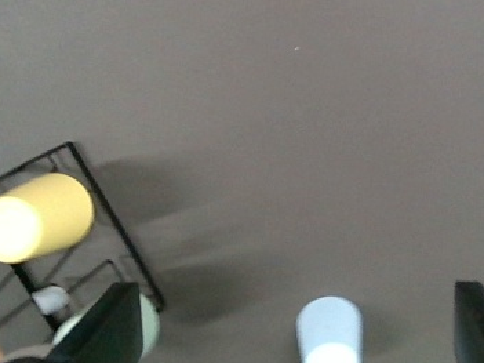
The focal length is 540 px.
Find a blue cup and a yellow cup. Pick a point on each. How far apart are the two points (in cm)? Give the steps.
Blue cup: pixel (330, 340), depth ≈ 57.5 cm
Yellow cup: pixel (33, 218), depth ≈ 45.4 cm
Offset across the image ≈ 29.9 cm
Depth offset = 57.5 - 45.4 = 12.1 cm
Straight-line distance = √(offset across the image² + depth offset²) = √(29.9² + 12.1²) = 32.3 cm
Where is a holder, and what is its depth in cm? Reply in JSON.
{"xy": [122, 243], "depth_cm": 62.2}
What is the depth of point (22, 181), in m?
0.60
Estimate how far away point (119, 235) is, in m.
0.62
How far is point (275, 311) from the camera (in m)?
0.65
